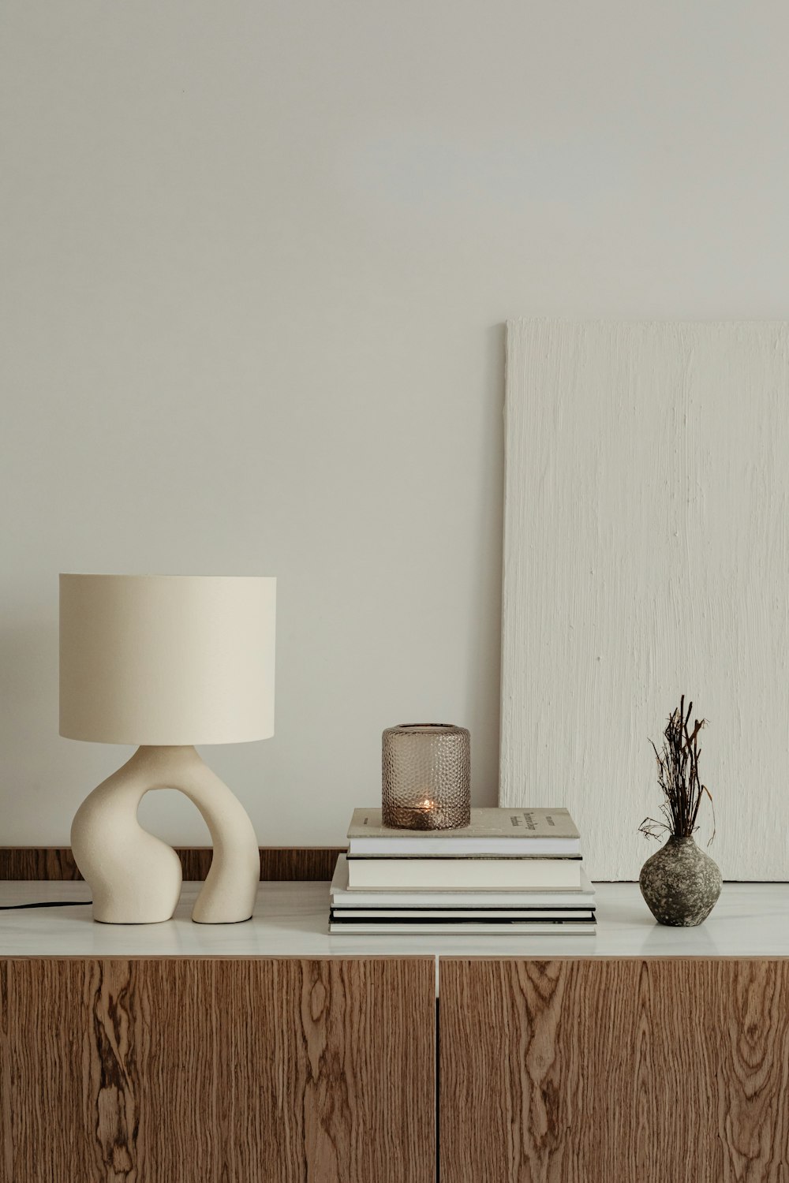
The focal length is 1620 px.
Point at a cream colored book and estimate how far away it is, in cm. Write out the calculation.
Pixel: (471, 837)
Opposite edges: (348, 839), (577, 832)
Span in the image = √((577 - 348)² + (839 - 832)²) = 229 px
Physical span ≈ 25.3 cm
Distance from the camera = focal length · physical span / span in the image = 1620 · 25.3 / 229 = 179.0 cm
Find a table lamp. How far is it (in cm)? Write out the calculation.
Pixel: (165, 710)
Opposite edges: (162, 918), (167, 575)
Span in the image = √((167 - 162)² + (918 - 575)²) = 343 px
Physical span ≈ 37.9 cm
Distance from the camera = focal length · physical span / span in the image = 1620 · 37.9 / 343 = 179.0 cm
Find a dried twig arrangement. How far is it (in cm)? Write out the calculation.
Pixel: (679, 778)
Opposite edges: (674, 837), (684, 695)
Span in the image = √((684 - 674)² + (837 - 695)²) = 142 px
Physical span ≈ 16.1 cm
Distance from the camera = focal length · physical span / span in the image = 1620 · 16.1 / 142 = 183.7 cm
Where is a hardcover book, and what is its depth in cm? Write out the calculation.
Pixel: (455, 894)
Opposite edges: (330, 892), (592, 899)
Span in the image = √((592 - 330)² + (899 - 892)²) = 262 px
Physical span ≈ 28.6 cm
Distance from the camera = focal length · physical span / span in the image = 1620 · 28.6 / 262 = 176.8 cm
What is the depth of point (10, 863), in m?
2.015
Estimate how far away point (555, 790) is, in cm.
201.9
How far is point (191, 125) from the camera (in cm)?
203.8
